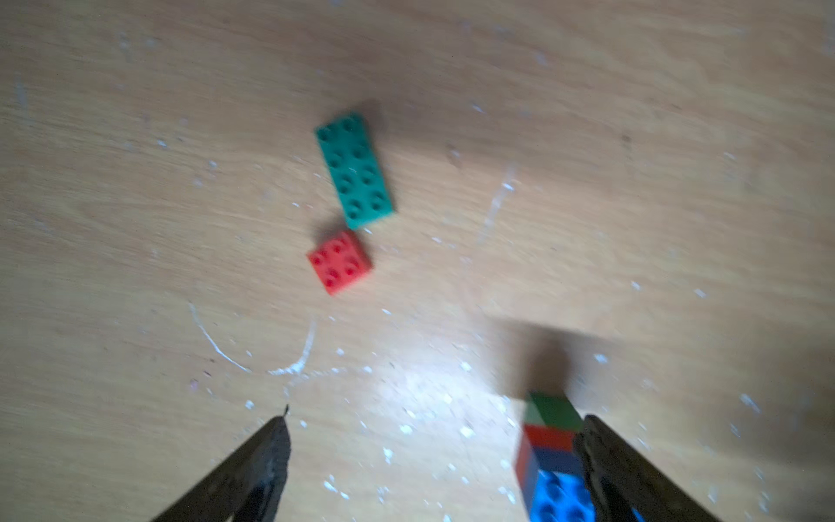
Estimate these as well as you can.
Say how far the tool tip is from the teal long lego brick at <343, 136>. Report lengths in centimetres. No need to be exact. Approx. 17 centimetres
